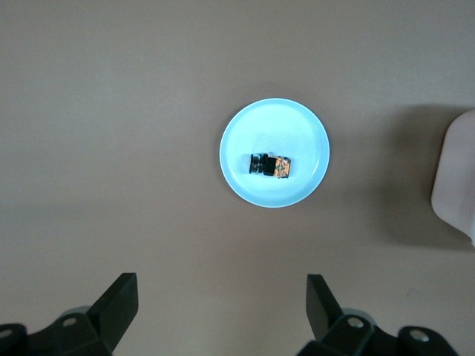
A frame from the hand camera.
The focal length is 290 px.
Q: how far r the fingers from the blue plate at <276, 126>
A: 14.5 inches.
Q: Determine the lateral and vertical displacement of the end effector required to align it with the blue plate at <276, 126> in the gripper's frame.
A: 2.8 inches right and 5.0 inches up.
